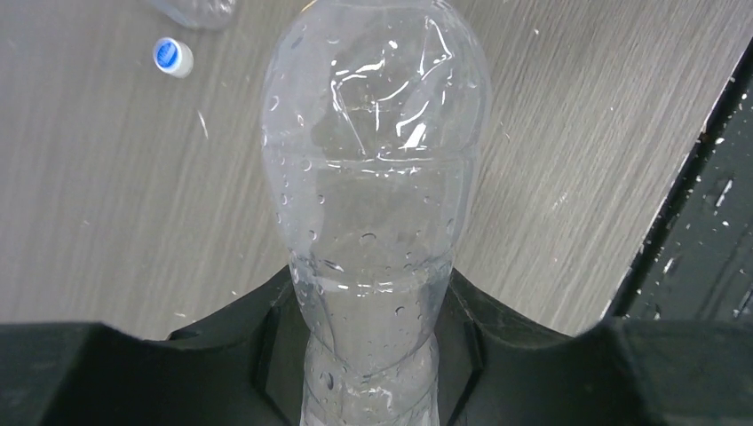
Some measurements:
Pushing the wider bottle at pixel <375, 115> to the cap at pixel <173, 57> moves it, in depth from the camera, farther
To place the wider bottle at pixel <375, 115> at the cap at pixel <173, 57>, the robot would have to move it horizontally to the left in the image.
